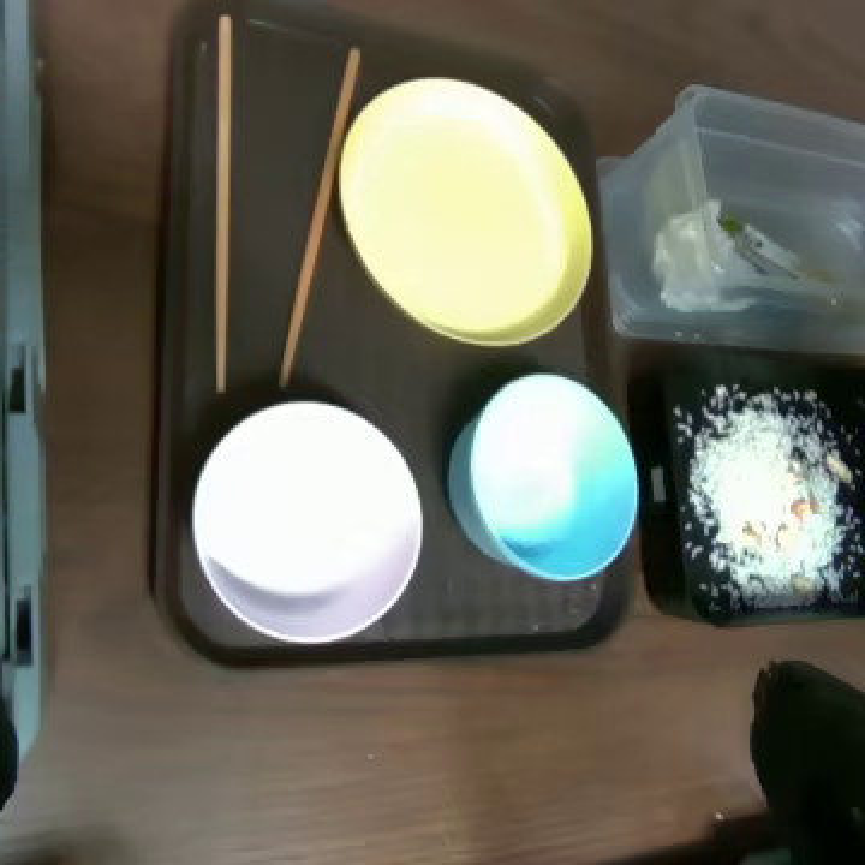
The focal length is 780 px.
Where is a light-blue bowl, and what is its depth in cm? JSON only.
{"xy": [544, 469], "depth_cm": 49.3}
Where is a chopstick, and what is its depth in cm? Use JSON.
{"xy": [352, 68], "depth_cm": 50.8}
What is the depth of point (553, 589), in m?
0.493
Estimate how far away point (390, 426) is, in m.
0.470
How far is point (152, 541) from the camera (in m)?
0.407
